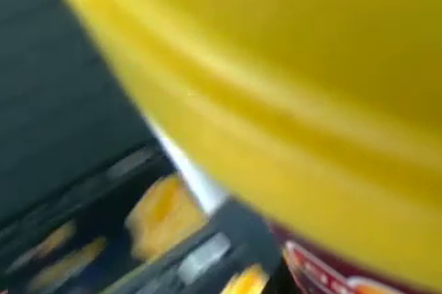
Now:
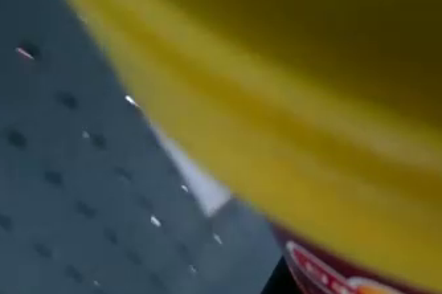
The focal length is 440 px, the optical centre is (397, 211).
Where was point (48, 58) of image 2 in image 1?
out of view
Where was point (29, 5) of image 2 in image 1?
out of view
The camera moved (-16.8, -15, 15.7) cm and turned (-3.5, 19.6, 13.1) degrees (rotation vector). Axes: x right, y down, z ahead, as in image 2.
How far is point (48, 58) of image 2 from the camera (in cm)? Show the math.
In image 1: out of view, so can't triangulate
Depth ≈ 17.0 cm
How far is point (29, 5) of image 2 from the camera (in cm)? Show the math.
In image 1: out of view, so can't triangulate
Depth ≈ 15.9 cm
